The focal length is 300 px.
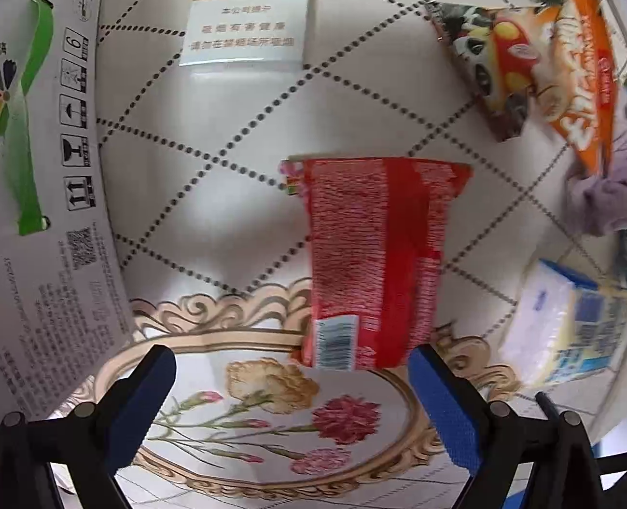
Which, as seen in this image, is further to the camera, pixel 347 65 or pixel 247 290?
pixel 247 290

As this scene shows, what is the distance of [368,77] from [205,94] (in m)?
0.09

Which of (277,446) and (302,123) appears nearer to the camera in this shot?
(302,123)

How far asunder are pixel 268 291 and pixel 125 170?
0.11 meters

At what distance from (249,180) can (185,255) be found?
0.06m

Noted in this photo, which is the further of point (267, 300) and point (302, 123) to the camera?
point (267, 300)

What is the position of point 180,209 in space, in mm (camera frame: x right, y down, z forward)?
(-71, -25, 147)

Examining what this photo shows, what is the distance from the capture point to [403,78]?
13.4cm

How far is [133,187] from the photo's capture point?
142mm

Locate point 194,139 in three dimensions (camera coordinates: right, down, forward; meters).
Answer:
(-0.061, -0.061, 0.137)

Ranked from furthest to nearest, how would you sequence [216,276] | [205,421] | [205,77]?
[205,421], [216,276], [205,77]

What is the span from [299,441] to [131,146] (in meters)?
0.23

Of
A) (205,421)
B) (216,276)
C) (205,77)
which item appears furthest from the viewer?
(205,421)

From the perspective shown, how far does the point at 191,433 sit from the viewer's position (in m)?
0.19

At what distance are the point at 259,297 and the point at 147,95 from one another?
0.13 meters

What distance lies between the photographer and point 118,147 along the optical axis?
0.14m

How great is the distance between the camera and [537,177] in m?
0.15

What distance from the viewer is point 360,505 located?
221 millimetres

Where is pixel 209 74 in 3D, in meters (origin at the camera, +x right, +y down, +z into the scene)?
(-0.052, -0.095, 0.127)

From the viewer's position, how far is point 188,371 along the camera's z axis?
6.81 inches

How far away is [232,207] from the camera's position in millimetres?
149

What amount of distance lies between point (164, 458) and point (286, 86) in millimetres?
311

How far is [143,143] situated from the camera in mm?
135
